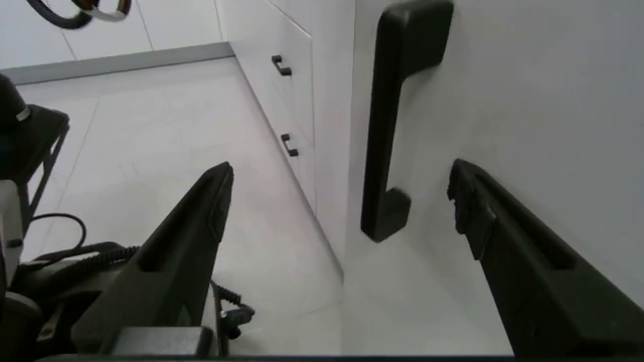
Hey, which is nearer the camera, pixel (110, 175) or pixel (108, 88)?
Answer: pixel (110, 175)
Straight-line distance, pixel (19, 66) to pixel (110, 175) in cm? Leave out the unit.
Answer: 106.5
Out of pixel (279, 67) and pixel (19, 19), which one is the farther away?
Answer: pixel (19, 19)
